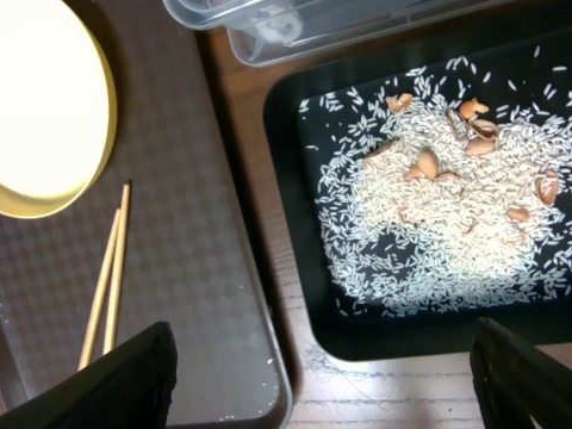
Operator: Figure out whether the yellow plate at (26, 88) lies left or right of the hand.
Robot: left
Operator: Estimate how much forward motion is left before the fingertips come level with the yellow plate. In centimetres, please. Just the number.
Robot: 26.2
